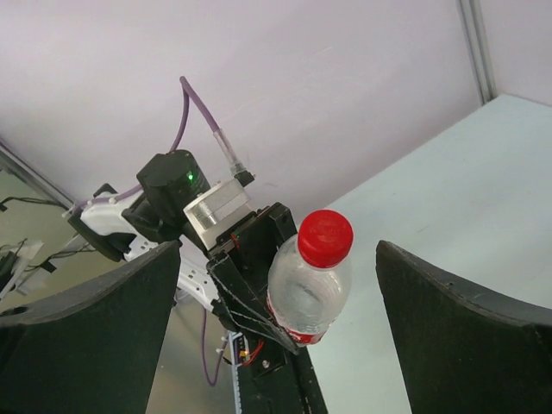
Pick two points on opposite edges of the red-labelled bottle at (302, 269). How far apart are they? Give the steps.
Physical size ≈ 6.4 cm
Edges: (275, 256), (349, 293)
Apparent size = √((349 − 275)² + (293 − 256)²) = 83 px
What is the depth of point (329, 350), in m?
0.609
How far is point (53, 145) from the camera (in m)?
0.741
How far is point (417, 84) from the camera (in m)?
0.847
